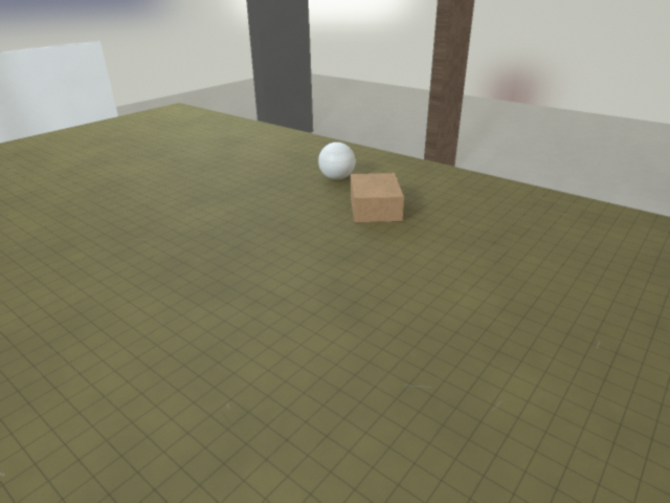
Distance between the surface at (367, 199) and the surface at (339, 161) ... 10.0 centimeters
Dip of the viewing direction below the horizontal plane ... 30°
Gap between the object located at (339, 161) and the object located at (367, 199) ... 3.6 centimeters
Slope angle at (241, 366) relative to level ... 0°
